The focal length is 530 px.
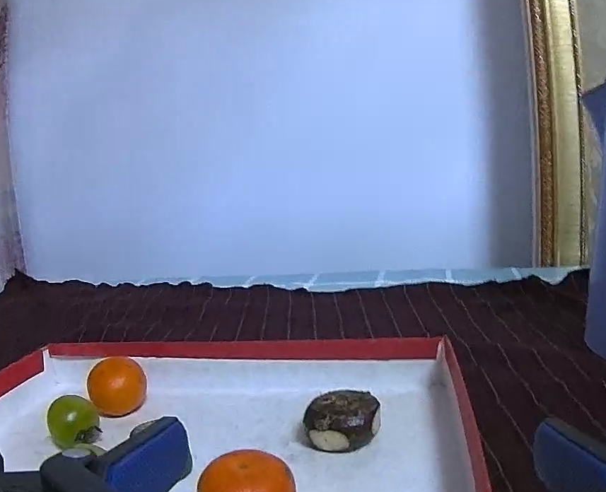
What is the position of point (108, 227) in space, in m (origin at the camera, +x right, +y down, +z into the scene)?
(-0.439, -0.048, 1.133)

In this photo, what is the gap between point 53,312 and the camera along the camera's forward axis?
0.625 metres

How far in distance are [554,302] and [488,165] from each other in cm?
41.2

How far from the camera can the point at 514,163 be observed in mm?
834

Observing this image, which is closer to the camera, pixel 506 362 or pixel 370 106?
pixel 506 362

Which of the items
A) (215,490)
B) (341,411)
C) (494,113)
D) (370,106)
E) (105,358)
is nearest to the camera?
(215,490)

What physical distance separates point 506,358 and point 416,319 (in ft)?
0.420

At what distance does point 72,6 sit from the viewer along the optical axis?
3.539 feet

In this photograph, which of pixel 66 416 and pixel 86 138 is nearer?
pixel 66 416

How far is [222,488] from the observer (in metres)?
0.201

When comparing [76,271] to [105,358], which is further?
[76,271]

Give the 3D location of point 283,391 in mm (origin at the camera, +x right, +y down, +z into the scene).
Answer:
(-14, 99, 348)

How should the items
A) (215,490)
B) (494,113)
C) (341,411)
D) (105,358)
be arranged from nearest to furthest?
1. (215,490)
2. (341,411)
3. (105,358)
4. (494,113)

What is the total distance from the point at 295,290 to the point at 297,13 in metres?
0.570

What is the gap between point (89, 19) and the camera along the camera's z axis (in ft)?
3.498

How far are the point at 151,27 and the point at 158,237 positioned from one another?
1.471 ft

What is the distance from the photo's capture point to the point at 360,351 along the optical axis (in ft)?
1.133

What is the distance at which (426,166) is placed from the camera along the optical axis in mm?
888

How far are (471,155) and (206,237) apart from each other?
0.534 metres

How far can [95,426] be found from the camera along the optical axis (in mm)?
291

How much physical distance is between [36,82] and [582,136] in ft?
3.909

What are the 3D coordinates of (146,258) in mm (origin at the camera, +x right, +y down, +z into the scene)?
(-342, 22, 1111)

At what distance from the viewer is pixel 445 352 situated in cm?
32.9
